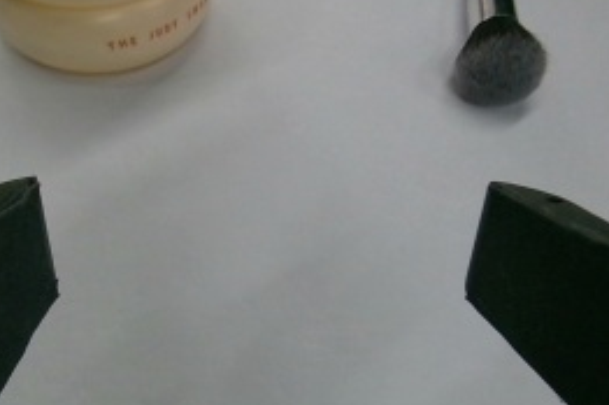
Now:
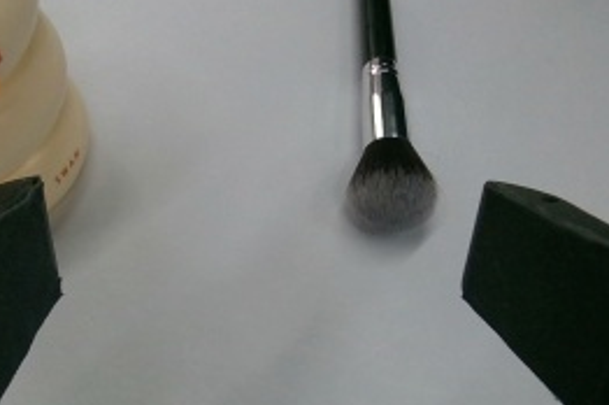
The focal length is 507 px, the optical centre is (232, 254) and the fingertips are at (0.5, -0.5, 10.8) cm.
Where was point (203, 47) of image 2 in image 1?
out of view
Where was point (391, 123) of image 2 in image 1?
[500, 4]
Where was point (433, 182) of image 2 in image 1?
[544, 52]
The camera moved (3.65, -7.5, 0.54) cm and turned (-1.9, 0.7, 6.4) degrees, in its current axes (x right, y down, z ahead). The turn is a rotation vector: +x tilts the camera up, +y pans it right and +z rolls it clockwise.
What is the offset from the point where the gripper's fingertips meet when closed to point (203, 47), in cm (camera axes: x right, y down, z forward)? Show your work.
In image 1: out of view, so can't triangulate
Depth: about 26.5 cm
Right of the camera = (x - centre x) * depth / focal length = (203 - 232) * 26.5 / 507 = -1.5 cm
Down from the camera = (y - centre y) * depth / focal length = (47 - 254) * 26.5 / 507 = -10.8 cm
From the fingertips = (right, down, depth) - fingertips = (-1.5, -10.8, 26.5) - (0.5, -0.5, 10.8) = (-2.0, -10.3, 15.7) cm
If I closed now, would that point be between the fingertips? no
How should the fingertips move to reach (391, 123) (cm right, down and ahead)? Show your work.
In image 1: (500, 4)
Lens distortion: small
Corrected for the turn = (500, 4) rotated by (1.9, -0.7, -6.4) degrees = (466, -44)
Disparity in y = -44 - 123 = -167 px
Pixels from centre = -44 - 254 = -298 px
Depth = (focal length * move down - pixels from centre * move ahead) / disparity = (507 * (-7.5) - (-298) * 0.54) / (-167) = (-3802.5 - (-160.92)) / (-167) = -3641.58 / (-167) = 21.8 cm
Right of the camera = (x - centre x) * depth / focal length = (391 - 232) * 21.8 / 507 = 6.8 cm
Down from the camera = (y - centre y) * depth / focal length = (123 - 254) * 21.8 / 507 = -5.6 cm
From the fingertips = (right, down, depth) - fingertips = (6.8, -5.6, 21.8) - (0.5, -0.5, 10.8) = (6.3, -5.1, 11.0) cm
If I closed now, would that point be between the fingertips? no
